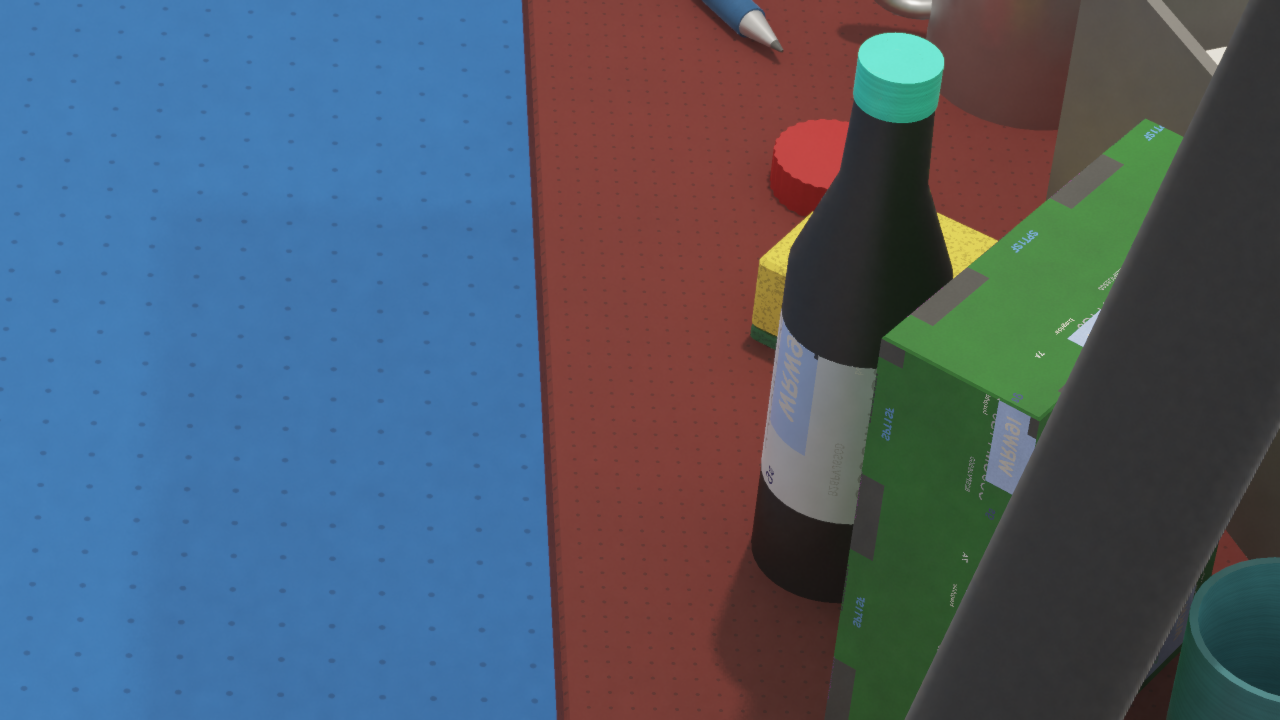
Please tell me the depth of the bottle at column 846, row 315 as seen from the camera. Report lengths in m.
roughly 1.6 m

Find the real distance, not the image one, between the bottle at column 846, row 315 and point column 433, row 317. Report lengths in m.
roughly 1.6 m

Which is farther out, point column 348, row 606 or point column 1070, row 184?
point column 348, row 606

Is the camera more than 0.5 m away from point column 1090, row 537? Return a boolean.
true

Looking at this photo, what's the depth of point column 67, row 416? Report lengths in m.
roughly 3.1 m

If I'm looking through this camera, how far away is point column 433, row 317? Report lengths in m.
roughly 3.2 m

Estimate how far from the lens point column 457, row 496 is. Report lengths in m.
roughly 3.1 m

